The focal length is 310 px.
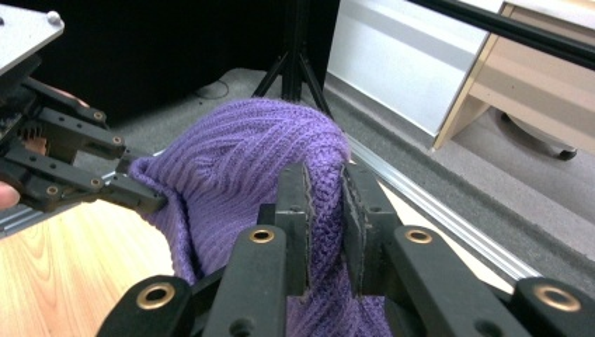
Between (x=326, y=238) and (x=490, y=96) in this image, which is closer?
(x=326, y=238)

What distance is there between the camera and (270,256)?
0.06 meters

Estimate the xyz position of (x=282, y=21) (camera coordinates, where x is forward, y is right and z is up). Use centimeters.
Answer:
(166.9, -7.8, 80.4)

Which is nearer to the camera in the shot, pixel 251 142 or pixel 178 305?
pixel 178 305

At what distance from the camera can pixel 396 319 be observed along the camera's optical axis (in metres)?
0.07

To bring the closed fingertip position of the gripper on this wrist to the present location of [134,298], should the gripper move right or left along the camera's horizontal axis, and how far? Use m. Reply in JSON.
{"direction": "left", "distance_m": 0.038}

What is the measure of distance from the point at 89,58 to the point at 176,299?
142.4 centimetres

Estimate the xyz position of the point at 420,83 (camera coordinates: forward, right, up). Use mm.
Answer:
(1380, 560, 384)

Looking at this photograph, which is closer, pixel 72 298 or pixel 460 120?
pixel 72 298

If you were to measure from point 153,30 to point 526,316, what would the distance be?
149.6cm

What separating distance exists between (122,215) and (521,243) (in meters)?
1.33

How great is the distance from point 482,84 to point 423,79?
0.785 feet

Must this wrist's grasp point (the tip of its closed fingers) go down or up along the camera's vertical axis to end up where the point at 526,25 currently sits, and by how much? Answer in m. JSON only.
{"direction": "up", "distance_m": 0.362}

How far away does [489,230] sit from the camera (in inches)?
46.54

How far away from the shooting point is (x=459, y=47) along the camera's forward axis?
1.17 m

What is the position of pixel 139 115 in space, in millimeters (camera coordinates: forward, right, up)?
(1465, -759, 252)

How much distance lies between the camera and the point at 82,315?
0.36 metres

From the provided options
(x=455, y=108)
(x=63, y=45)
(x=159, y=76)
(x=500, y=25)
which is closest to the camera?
(x=500, y=25)

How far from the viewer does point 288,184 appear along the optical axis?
91 millimetres

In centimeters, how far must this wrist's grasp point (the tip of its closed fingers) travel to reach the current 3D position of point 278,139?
3.4

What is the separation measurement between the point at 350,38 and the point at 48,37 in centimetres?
158.1

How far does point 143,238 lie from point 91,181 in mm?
273

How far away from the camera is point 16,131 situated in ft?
0.58

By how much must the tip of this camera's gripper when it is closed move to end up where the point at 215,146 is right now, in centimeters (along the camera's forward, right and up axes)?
(5.4, -5.3, 1.8)

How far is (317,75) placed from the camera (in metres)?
1.46

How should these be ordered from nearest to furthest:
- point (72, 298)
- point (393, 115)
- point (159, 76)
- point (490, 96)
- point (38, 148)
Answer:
point (38, 148) < point (72, 298) < point (490, 96) < point (159, 76) < point (393, 115)

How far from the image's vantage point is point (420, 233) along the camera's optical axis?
7.0 cm
